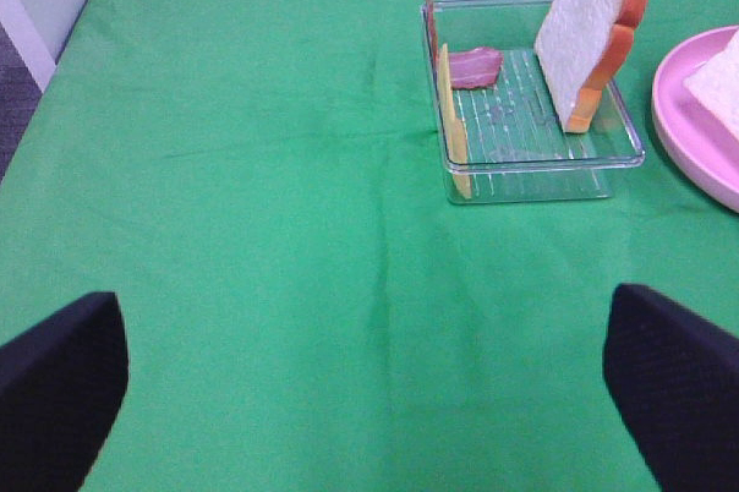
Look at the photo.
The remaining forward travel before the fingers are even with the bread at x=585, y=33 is 0.349 m.
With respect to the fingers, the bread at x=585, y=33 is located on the right.
